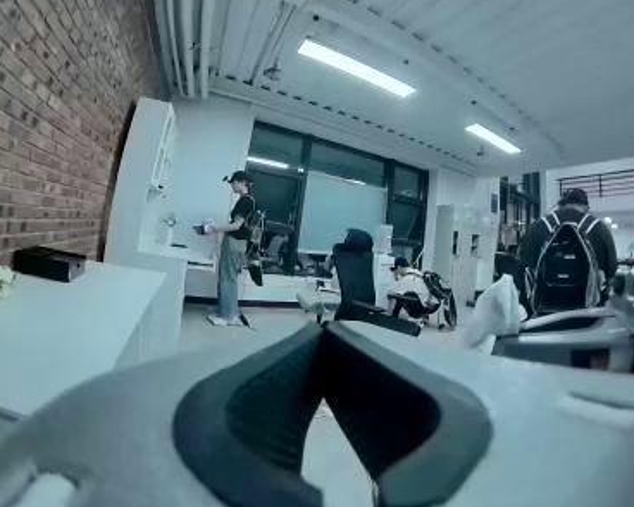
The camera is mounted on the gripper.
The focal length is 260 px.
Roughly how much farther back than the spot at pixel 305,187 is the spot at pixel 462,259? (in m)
roughly 0.64 metres
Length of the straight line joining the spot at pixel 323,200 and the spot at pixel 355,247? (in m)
roughly 2.09 metres
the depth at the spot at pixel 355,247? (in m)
roughly 2.09 metres
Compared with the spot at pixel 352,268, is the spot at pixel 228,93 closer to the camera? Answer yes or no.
no
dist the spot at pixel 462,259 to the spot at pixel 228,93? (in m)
roughly 4.73 metres
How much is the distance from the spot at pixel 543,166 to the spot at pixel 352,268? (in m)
roughly 4.28 metres
